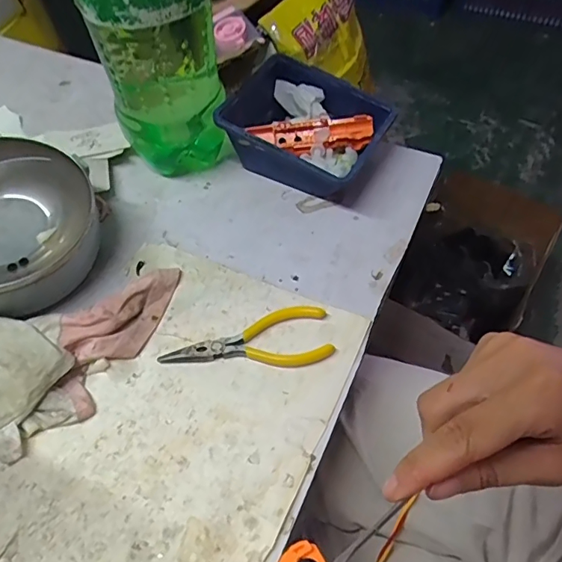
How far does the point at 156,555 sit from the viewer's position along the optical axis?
0.976 feet

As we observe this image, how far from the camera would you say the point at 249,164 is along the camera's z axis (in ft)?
1.580

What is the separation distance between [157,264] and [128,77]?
15.4 centimetres

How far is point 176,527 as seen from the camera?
30.7 centimetres

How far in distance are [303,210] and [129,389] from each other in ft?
0.720

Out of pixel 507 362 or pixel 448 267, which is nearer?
pixel 507 362

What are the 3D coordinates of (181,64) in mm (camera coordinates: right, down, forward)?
(-79, -173, 398)

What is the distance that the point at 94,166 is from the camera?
1.561ft

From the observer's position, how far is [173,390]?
14.26 inches

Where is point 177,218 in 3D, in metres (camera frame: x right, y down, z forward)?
(-0.095, -0.057, 0.457)

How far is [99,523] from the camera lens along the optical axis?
30.9 centimetres

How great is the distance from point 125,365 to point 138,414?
42 mm

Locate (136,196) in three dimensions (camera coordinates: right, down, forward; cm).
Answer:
(-13.8, -8.0, 47.6)

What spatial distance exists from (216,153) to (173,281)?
158 mm

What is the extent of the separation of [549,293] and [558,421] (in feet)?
3.506

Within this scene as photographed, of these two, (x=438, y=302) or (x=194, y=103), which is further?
(x=438, y=302)

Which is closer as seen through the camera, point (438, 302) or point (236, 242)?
point (236, 242)

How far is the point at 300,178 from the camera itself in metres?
0.450

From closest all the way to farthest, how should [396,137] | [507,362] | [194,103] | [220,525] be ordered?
[507,362], [220,525], [194,103], [396,137]

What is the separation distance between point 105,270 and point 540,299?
102.2 cm

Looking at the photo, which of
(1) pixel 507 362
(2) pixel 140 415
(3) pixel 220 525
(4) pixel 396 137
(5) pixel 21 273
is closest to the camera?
(1) pixel 507 362

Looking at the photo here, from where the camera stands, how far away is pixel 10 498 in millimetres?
320

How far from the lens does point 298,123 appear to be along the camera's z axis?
47.1 centimetres
